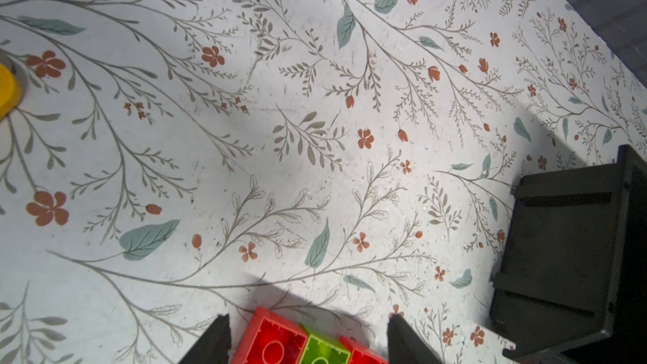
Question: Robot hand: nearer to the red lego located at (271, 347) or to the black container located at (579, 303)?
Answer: red lego

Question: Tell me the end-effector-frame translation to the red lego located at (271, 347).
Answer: left: 2.1 cm, down: 6.0 cm, forward: 3.1 cm

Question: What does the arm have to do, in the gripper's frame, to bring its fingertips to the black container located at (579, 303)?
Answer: right: 18.8 cm, down: 5.8 cm, forward: 5.7 cm

